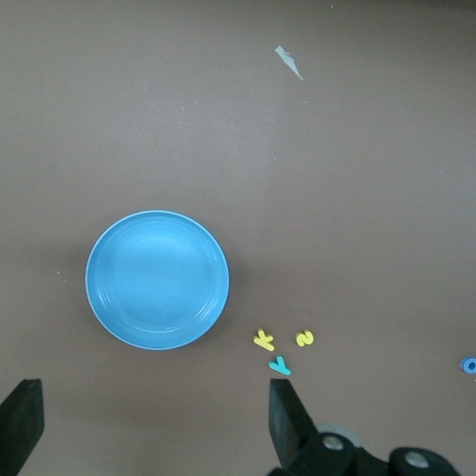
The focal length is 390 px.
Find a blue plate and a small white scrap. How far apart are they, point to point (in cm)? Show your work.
Blue plate: pixel (157, 273), depth ≈ 55.0 cm
Small white scrap: pixel (281, 52), depth ≈ 51.4 cm
Gap across the image ≈ 34.4 cm
Depth gap = 55.0 − 51.4 = 3.6 cm
Total distance = √(gap across the image² + depth gap²) = √(34.4² + 3.6²) = 34.6 cm
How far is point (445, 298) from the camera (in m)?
0.564
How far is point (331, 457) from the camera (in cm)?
9.8
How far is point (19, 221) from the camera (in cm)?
54.3
